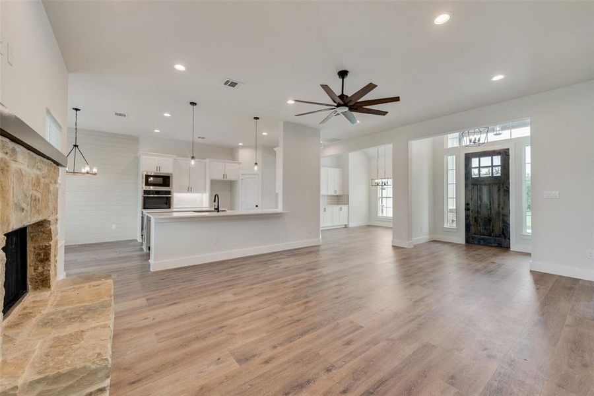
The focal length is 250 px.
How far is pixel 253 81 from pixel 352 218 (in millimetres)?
7801

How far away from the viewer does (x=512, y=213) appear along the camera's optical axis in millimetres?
5664

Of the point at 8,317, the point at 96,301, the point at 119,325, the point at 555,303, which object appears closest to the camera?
the point at 8,317

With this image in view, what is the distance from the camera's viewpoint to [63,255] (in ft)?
10.7

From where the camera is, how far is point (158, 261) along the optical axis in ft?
13.3

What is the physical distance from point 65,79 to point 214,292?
11.1 feet

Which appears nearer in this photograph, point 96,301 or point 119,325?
point 96,301

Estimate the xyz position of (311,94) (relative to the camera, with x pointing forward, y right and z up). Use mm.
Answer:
(4035, 234, 1701)

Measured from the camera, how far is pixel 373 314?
259 cm

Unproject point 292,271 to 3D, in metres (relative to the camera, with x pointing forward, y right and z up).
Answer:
(4.02, -0.08, -1.21)

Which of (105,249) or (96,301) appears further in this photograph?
(105,249)

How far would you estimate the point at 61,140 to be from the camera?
3.16 meters

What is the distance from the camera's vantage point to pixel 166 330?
2279 millimetres

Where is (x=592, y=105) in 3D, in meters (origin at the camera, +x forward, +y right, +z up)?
(3.56, 4.29, 1.35)

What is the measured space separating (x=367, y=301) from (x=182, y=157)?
265 inches

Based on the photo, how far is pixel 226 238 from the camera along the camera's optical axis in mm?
4852

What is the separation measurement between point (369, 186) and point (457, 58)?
8242 mm

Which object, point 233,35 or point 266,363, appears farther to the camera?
point 233,35

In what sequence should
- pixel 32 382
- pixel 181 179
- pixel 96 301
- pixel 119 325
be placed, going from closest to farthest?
pixel 32 382
pixel 96 301
pixel 119 325
pixel 181 179

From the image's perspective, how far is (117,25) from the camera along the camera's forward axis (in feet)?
7.95

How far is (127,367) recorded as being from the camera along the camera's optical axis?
1773mm

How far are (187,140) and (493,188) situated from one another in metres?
8.44

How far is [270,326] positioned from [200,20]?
3012 mm
